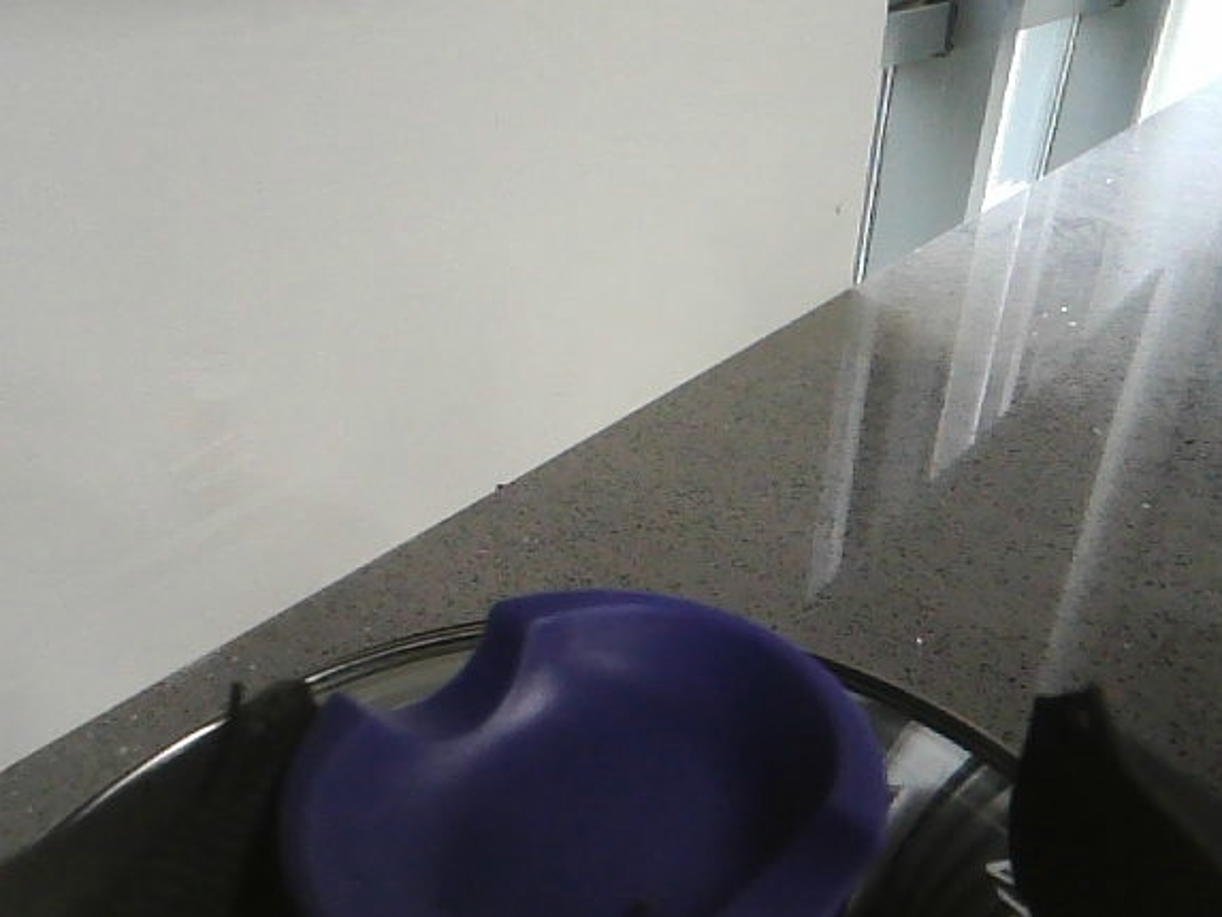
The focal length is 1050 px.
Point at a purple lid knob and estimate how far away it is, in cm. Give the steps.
Pixel: (625, 819)
Edge pixels: (284, 803), (886, 803)
Size in the image = 886 - 284 = 602 px
Physical size ≈ 5.8 cm
Distance = focal length * physical size / size in the image = 1050 * 5.8 / 602 = 10.1 cm
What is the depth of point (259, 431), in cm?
38.0
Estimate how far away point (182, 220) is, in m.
0.332
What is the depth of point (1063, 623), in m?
0.434
